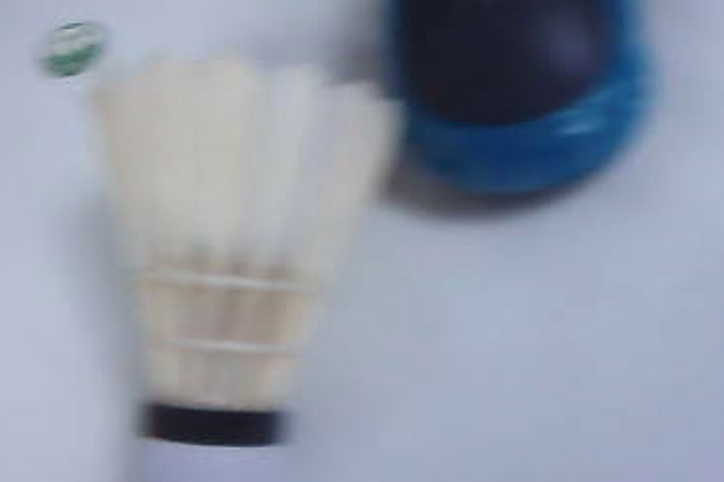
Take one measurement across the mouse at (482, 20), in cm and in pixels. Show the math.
True size ≈ 5.2 cm
Endpoints: (388, 31), (640, 3)
Size in the image = √((640 - 388)² + (31 - 3)²) = 254 px
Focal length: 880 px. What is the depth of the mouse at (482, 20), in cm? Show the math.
Depth = focal length × true size / size in the image = 880 × 5.2 / 254 = 18.0 cm
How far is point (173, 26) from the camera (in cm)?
24.3
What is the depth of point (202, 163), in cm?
15.2
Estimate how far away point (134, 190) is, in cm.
15.7
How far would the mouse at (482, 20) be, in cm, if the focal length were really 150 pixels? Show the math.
Depth = focal length × true size / size in the image = 150 × 5.2 / 254 = 3.1 cm
